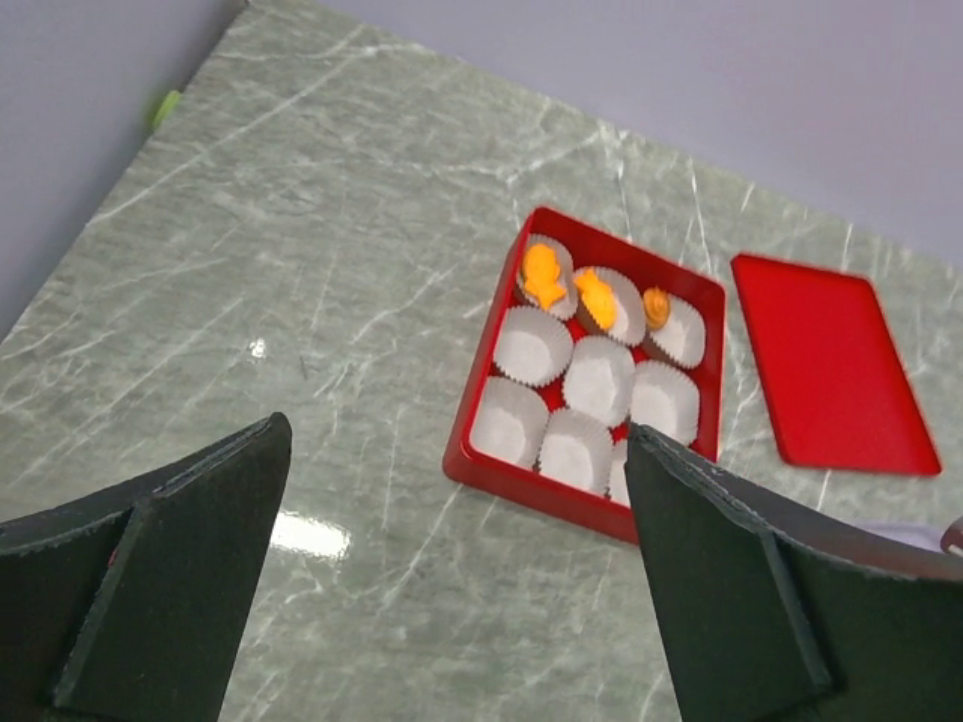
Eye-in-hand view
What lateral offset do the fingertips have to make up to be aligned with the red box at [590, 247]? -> Right: 10.5 cm
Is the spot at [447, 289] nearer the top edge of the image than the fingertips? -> Yes
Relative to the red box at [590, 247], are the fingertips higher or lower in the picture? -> Lower
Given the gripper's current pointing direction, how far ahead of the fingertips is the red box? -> 35.5 cm
